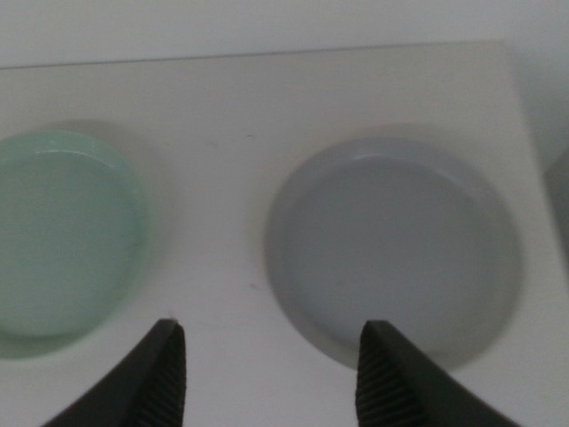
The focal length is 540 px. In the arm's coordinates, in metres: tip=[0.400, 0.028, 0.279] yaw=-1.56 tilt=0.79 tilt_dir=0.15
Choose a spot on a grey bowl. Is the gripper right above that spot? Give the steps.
Grey bowl: pixel (391, 249)
Where the gripper would land: (308, 425)
Offset right in the picture ≈ 0.069 m
Offset up in the picture ≈ 0.126 m
Picture right, in the arm's axes = (cos(yaw), sin(yaw)) = (cos(-1.56), sin(-1.56)) = (0.011, -1.000)
Picture up, in the arm's axes = (-sin(yaw), cos(yaw)) = (1.000, 0.011)
Move = offset right * picture right + offset up * picture up = 0.069 * (0.011, -1.000) + 0.126 * (1.000, 0.011) = (0.127, -0.068) m
New position = tip + move = (0.400, 0.028) + (0.127, -0.068) = (0.527, -0.040) m
Distance to move = sqrt(0.127^2 + (-0.068)^2) = 0.144 m
Lined up (within 0.02 m)? 0.144 >= 0.02, so no
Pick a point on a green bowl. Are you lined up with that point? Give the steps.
Green bowl: pixel (30, 242)
Where the gripper would land: (308, 425)
Offset right in the picture ≈ -0.217 m
Offset up in the picture ≈ 0.134 m
Picture right, in the arm's axes = (cos(yaw), sin(yaw)) = (cos(-1.56), sin(-1.56)) = (0.011, -1.000)
Picture up, in the arm's axes = (-sin(yaw), cos(yaw)) = (1.000, 0.011)
Move = offset right * picture right + offset up * picture up = -0.217 * (0.011, -1.000) + 0.134 * (1.000, 0.011) = (0.132, 0.218) m
New position = tip + move = (0.400, 0.028) + (0.132, 0.218) = (0.532, 0.246) m
Distance to move = sqrt(0.132^2 + 0.218^2) = 0.255 m
Lined up (within 0.02 m)? 0.255 >= 0.02, so no
